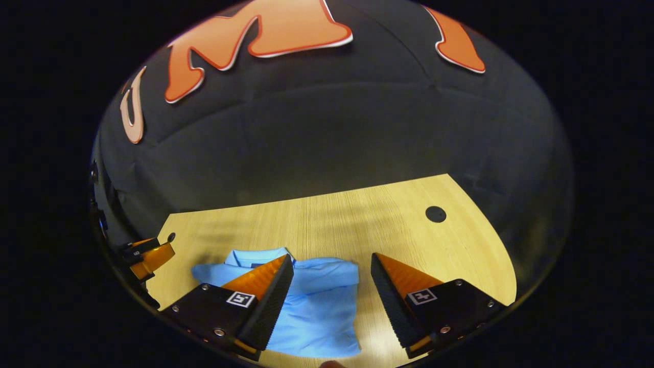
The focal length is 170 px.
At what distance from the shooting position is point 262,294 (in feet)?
0.252

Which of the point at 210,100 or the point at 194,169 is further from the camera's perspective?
the point at 194,169

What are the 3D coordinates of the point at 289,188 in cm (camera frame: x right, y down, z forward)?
(-9.1, 0.2, 37.5)

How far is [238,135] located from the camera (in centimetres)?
24.6

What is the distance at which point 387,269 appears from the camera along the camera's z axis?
112 mm

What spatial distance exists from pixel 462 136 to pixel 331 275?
44.3cm

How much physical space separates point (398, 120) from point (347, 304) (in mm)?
363

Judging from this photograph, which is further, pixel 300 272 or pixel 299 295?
pixel 300 272

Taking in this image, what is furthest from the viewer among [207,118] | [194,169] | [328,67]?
[194,169]

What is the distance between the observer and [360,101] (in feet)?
0.730

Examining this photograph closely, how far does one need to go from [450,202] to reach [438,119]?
225 millimetres

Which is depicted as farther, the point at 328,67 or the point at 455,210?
the point at 455,210

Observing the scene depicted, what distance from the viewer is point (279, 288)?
0.319 ft

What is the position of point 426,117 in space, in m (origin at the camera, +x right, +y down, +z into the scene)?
(0.189, -0.153, 0.243)

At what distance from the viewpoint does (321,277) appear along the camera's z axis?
235 mm

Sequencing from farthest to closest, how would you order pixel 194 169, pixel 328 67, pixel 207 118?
1. pixel 194 169
2. pixel 207 118
3. pixel 328 67

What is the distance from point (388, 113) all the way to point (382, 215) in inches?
9.18

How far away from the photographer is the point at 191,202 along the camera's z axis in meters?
0.378

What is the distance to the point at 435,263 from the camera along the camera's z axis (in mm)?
218

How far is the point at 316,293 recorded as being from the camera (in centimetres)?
21.5

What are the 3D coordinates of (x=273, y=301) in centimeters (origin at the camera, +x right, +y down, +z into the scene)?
(-3.6, 8.5, 7.8)

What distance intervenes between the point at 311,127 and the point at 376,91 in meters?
0.128

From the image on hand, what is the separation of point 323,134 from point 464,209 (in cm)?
37.8
